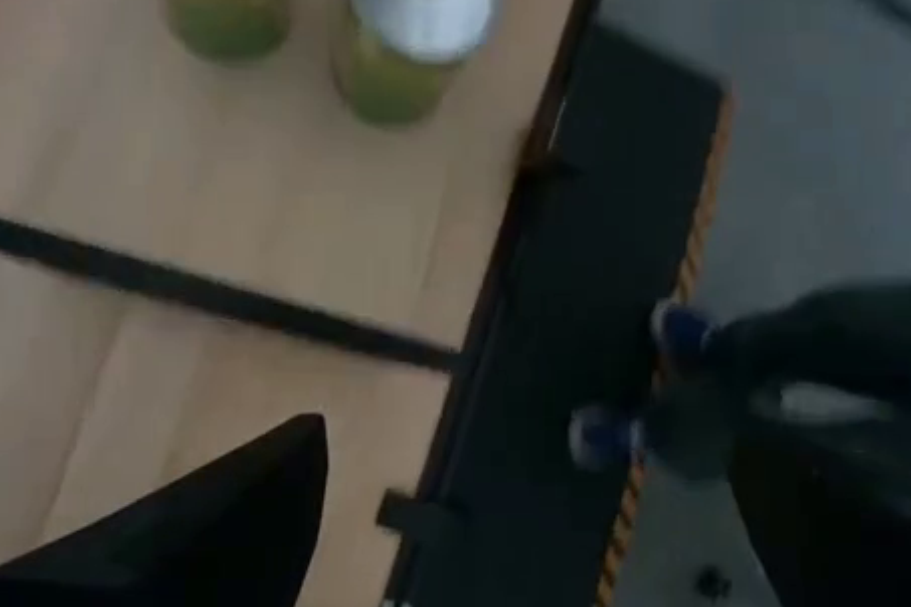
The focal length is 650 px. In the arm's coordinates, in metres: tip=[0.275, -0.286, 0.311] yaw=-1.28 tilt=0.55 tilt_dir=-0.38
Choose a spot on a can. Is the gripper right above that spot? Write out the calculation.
Can: at (226, 5)
Going straight down, the gripper lands at: (316, 402)
Error right in the image ≈ -0.057 m
Error up in the image ≈ 0.182 m
Image right, in the arm's axes = (cos(yaw), sin(yaw)) = (cos(-1.28), sin(-1.28)) = (0.287, -0.958)
Image up, in the arm's axes = (-sin(yaw), cos(yaw)) = (0.958, 0.287)
Move = error right × image right + error up × image up = -0.057 × (0.287, -0.958) + 0.182 × (0.958, 0.287) = (0.158, 0.107) m
New position = tip + move = (0.275, -0.286) + (0.158, 0.107) = (0.433, -0.179) m
Length of the move = √(0.158² + 0.107²) = 0.191 m
Lined up (within 0.02 m)? 0.191 ≥ 0.02, so no
